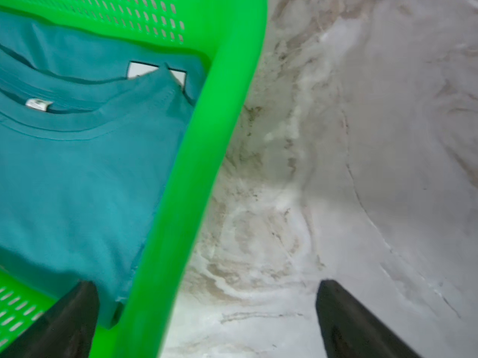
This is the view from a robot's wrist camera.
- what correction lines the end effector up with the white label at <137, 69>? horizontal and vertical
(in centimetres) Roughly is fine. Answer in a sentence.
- I'd say 6 centimetres left and 5 centimetres up.
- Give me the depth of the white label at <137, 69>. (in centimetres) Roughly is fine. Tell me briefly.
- Looks like 19 centimetres.
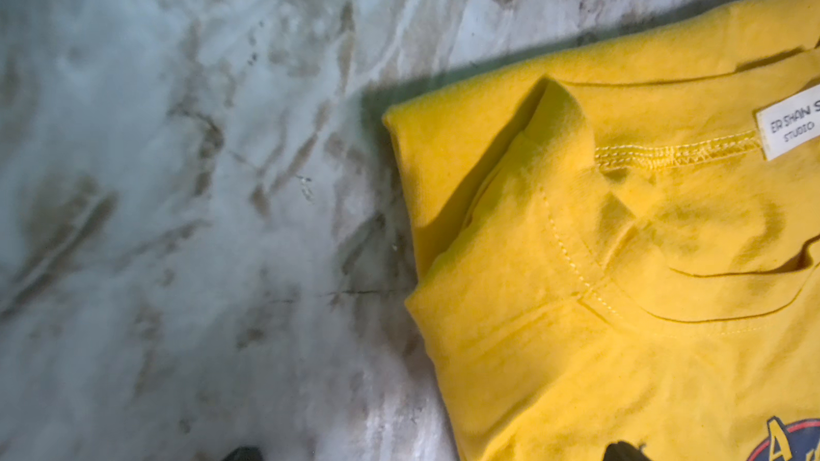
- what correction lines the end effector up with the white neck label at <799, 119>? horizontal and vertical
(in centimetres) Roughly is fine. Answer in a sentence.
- I'd say 15 centimetres right and 7 centimetres up.
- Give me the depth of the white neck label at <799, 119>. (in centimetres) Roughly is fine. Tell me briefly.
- Looks like 14 centimetres.
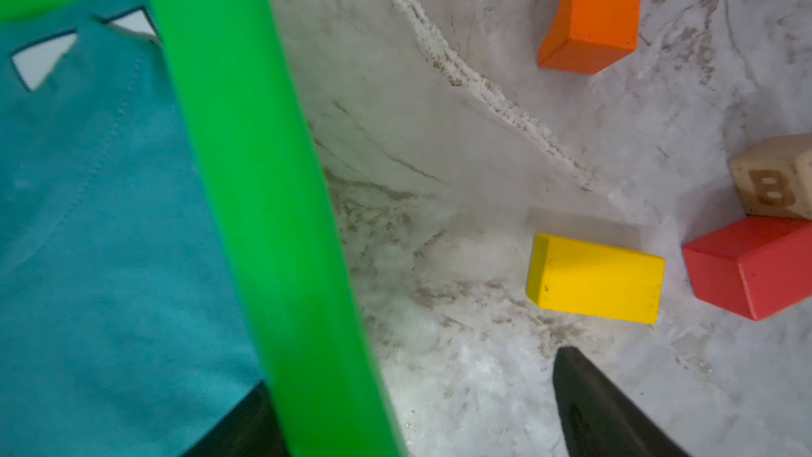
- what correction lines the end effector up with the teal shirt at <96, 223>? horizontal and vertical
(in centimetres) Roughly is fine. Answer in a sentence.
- I'd say 13 centimetres left and 3 centimetres up.
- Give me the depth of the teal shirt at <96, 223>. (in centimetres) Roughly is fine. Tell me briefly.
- Looks like 11 centimetres.
